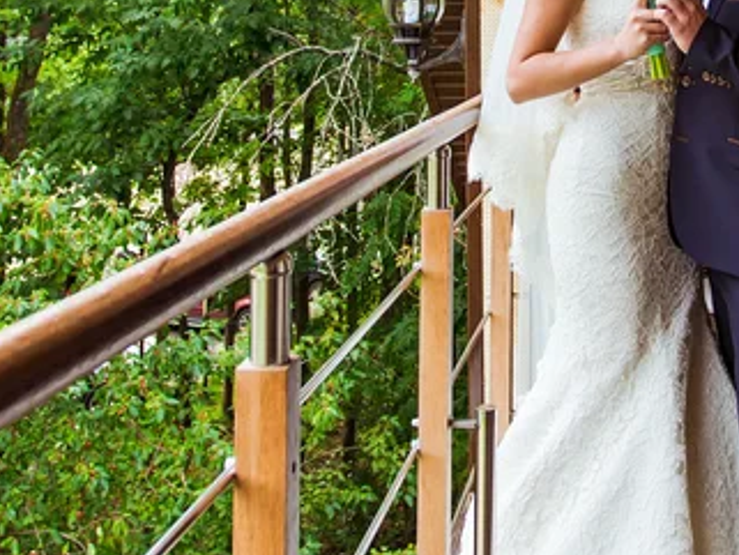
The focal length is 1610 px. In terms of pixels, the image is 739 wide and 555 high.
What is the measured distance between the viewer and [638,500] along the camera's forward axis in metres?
2.10

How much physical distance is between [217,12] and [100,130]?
1.28m

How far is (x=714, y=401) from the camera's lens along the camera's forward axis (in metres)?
2.19

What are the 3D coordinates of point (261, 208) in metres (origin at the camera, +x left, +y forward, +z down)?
(0.08, 1.14, -0.05)

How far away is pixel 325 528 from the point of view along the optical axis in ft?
33.1

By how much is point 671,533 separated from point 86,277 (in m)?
6.42

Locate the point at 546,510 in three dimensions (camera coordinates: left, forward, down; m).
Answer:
(-0.24, 2.16, 0.31)

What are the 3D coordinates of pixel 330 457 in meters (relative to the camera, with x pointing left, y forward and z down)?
(0.25, 10.36, 1.16)

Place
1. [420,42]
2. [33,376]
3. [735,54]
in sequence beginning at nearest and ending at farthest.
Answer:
[33,376]
[735,54]
[420,42]

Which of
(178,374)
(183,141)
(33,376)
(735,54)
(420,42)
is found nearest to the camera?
(33,376)

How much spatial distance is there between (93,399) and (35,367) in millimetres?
7514

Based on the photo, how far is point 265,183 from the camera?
1221 cm

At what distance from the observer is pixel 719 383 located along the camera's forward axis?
7.21ft

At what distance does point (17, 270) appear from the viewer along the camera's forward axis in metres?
8.22

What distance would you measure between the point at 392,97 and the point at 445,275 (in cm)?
1020

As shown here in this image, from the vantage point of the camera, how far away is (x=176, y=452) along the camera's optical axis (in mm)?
7792

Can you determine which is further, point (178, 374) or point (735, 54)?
point (178, 374)

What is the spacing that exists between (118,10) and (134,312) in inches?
452

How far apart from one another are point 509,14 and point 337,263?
9412 millimetres

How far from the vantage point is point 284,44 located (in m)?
11.8

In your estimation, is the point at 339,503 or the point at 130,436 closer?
the point at 130,436

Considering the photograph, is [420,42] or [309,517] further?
[309,517]

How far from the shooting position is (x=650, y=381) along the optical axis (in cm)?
215
